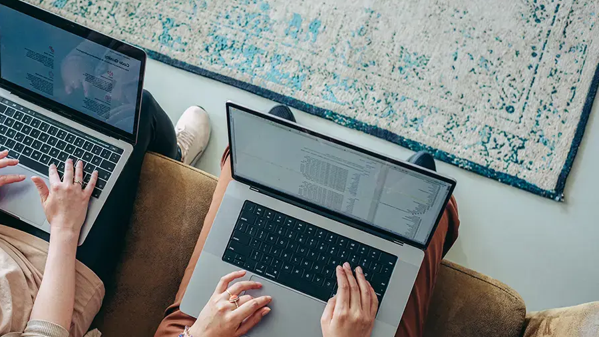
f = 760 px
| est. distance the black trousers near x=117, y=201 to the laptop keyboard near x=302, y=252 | 1.1 feet |
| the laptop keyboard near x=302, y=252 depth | 3.9 feet |
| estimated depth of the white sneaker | 5.3 feet |
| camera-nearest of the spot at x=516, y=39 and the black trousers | the black trousers |
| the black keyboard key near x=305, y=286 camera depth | 3.9 feet |
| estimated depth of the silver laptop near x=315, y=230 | 3.9 feet |
